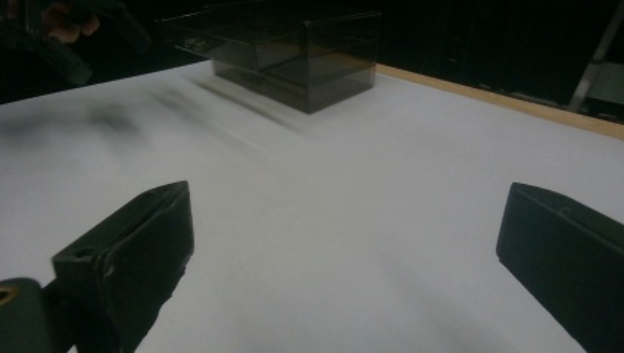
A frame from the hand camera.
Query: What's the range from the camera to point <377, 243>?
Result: 0.221 metres
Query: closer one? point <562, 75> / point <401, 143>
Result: point <401, 143>
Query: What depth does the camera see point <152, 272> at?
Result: 0.070 metres
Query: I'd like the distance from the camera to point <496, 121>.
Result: 0.370 metres
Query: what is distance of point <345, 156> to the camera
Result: 0.314 metres
